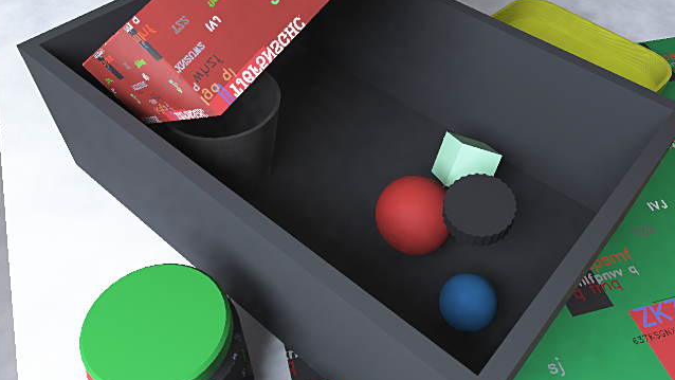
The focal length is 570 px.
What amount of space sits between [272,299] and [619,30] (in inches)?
20.62

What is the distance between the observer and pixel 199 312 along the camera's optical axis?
296 millimetres

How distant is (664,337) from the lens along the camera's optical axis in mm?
391

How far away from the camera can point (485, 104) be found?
1.560 feet

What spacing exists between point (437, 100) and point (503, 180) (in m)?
0.09

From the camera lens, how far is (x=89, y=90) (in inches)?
14.67

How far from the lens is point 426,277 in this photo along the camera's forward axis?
419 millimetres

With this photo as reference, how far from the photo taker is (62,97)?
0.40 metres

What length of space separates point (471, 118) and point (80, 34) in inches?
12.44

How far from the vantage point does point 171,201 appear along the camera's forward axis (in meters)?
0.37

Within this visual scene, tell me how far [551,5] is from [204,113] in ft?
1.56

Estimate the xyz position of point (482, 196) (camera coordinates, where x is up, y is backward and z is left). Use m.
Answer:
(-0.004, -0.379, -0.098)

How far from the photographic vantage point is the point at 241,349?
31.3cm

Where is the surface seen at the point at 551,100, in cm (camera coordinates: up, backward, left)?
(6.8, -42.7, -16.3)
